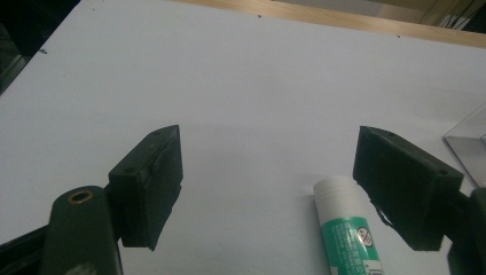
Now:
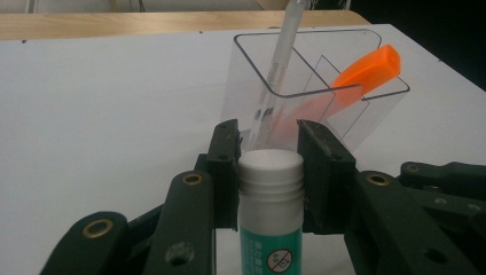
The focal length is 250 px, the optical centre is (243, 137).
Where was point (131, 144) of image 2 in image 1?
[362, 121]
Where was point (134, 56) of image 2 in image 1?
[345, 45]
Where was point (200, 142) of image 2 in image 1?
[423, 137]
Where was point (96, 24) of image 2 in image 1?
[296, 13]
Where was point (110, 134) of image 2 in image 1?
[343, 107]
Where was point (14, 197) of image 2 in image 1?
[284, 135]
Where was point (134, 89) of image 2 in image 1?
[352, 74]
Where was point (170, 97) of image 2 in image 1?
[385, 89]
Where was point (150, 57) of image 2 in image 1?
[358, 49]
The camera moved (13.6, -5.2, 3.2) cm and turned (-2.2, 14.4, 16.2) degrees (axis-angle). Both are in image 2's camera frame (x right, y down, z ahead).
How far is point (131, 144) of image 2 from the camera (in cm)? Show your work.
Same point in image 1: (362, 121)
Lens distortion: small
Corrected for the turn = (362, 121) rotated by (2.2, -14.4, -16.2) degrees = (283, 91)
Parallax in x = 283 - 131 = 152 px
Pixels from centre = 283 - 243 = 40 px
Depth = (focal length * move right - pixels from centre * move ahead) / parallax = (250 * 13.6 - 40 * 3.2) / 152 = (3400 - 128) / 152 = 3272 / 152 = 21.5 cm
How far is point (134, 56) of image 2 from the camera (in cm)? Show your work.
Same point in image 1: (345, 45)
Lens distortion: small
Corrected for the turn = (345, 45) rotated by (2.2, -14.4, -16.2) degrees = (250, 24)
Parallax in x = 250 - 134 = 116 px
Pixels from centre = 250 - 243 = 7 px
Depth = (focal length * move right - pixels from centre * move ahead) / parallax = (250 * 13.6 - 7 * 3.2) / 116 = (3400 - 22.4) / 116 = 3377.6 / 116 = 29.1 cm
